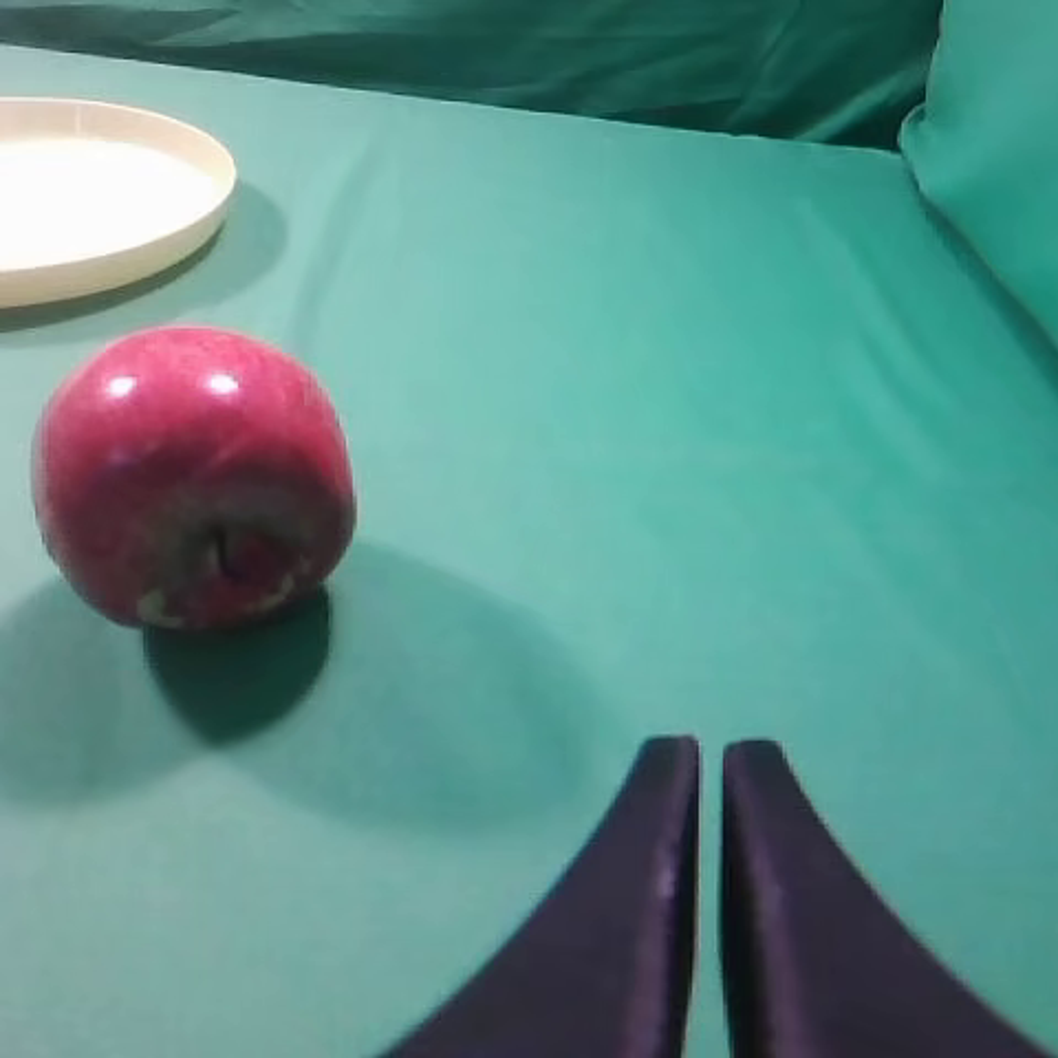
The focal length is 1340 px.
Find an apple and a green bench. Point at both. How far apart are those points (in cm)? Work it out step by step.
Apple: at (195, 477), depth ≈ 25.4 cm
Green bench: at (728, 441), depth ≈ 40.7 cm
Gap across the image ≈ 10.8 cm
Depth gap = 40.7 − 25.4 = 15.3 cm
Straight-line distance = √(gap across the image² + depth gap²) = √(10.8² + 15.3²) = 18.7 cm
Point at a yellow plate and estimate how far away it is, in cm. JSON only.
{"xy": [100, 199], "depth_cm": 48.0}
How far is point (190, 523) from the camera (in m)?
0.258
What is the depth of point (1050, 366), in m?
0.478
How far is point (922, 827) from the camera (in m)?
0.290
